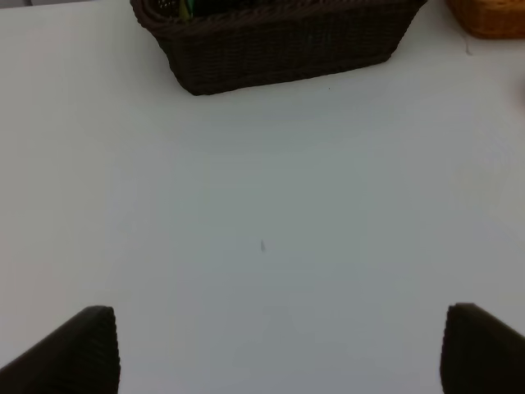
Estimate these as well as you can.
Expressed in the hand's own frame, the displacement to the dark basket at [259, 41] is one centimetre to the left, three centimetres up and thirty-nine centimetres forward.
